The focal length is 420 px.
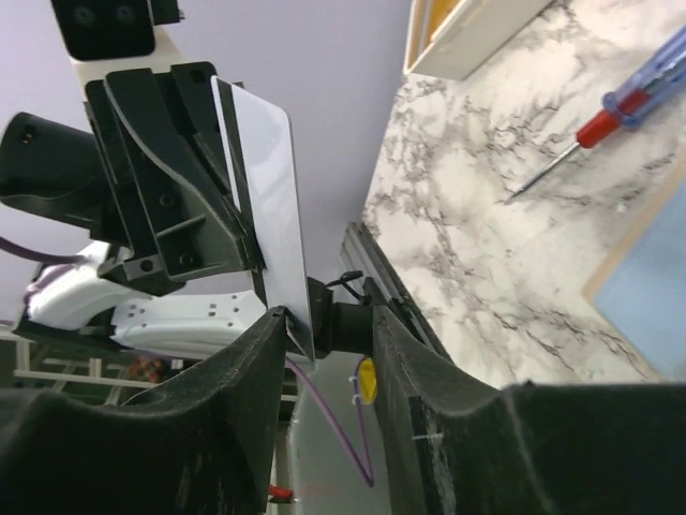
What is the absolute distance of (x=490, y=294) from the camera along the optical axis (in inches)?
13.34

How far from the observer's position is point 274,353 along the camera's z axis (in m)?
0.108

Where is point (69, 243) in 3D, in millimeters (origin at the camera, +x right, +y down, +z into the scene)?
(-468, -30, 701)

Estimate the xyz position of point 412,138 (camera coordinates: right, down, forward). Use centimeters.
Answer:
(8.7, -16.1, 55.7)

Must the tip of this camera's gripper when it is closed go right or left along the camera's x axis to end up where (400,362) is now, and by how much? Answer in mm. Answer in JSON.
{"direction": "right", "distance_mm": 18}

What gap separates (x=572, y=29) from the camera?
0.963 ft

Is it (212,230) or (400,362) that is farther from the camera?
(212,230)

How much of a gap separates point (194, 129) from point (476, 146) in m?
0.285

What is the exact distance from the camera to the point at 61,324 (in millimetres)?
456

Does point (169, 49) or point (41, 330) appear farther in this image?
point (41, 330)

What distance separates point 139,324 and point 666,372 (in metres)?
0.489

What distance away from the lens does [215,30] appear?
62.5 cm

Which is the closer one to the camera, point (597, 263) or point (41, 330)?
point (597, 263)

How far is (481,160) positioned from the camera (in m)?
0.383

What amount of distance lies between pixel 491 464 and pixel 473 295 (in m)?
0.346

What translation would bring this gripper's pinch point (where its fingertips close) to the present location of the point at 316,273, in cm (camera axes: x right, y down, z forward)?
(-5.2, 0.5, 67.6)

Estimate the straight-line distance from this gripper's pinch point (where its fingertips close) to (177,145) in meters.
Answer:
0.101

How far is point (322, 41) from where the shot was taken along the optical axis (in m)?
0.653

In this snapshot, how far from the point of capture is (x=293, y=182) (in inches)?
4.26

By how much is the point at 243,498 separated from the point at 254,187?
3.42 inches

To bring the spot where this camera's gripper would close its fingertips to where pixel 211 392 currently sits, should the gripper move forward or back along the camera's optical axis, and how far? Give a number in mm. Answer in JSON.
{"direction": "back", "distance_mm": 74}

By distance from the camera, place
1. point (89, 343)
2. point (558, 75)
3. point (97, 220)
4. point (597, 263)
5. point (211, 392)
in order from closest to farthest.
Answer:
point (211, 392)
point (597, 263)
point (97, 220)
point (558, 75)
point (89, 343)

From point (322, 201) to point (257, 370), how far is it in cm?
68.4

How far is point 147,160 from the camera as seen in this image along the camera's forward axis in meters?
0.195

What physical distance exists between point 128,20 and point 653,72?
26.0 centimetres

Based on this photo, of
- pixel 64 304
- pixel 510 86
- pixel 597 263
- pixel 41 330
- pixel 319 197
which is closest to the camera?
pixel 597 263

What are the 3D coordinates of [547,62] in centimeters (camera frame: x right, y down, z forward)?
(15.2, -14.9, 31.4)
